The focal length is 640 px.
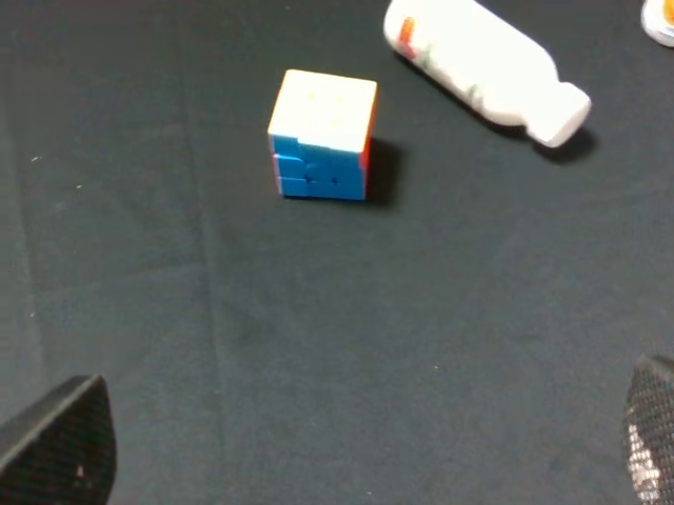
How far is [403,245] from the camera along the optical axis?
0.409 metres

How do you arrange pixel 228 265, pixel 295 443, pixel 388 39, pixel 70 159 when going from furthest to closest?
pixel 388 39, pixel 70 159, pixel 228 265, pixel 295 443

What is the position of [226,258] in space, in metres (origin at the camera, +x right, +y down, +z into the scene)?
(-0.069, 0.005, 0.403)

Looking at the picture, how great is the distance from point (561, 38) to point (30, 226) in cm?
41.3

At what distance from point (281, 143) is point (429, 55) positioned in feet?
0.463

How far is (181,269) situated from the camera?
0.399 meters

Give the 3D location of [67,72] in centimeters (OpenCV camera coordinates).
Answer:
(-20.0, -13.2, 48.1)

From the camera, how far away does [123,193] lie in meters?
0.427

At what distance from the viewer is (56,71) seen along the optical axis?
0.481 metres

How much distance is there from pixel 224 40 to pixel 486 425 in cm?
34.3

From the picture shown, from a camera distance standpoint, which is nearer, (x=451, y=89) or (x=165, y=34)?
(x=451, y=89)

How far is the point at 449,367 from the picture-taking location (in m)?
0.368

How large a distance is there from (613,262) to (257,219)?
22.7 cm

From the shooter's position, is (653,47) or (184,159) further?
(653,47)

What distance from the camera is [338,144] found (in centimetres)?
37.7

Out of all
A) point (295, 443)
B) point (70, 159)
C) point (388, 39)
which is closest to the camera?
point (295, 443)

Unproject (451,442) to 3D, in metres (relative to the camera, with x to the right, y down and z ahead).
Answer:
(0.062, 0.104, 0.347)

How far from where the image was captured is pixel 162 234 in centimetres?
41.2

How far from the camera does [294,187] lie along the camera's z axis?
417 mm

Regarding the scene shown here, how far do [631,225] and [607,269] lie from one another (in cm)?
4.0

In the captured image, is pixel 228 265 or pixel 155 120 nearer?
pixel 228 265

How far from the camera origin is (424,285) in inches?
15.54

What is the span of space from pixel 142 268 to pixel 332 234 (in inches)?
4.74
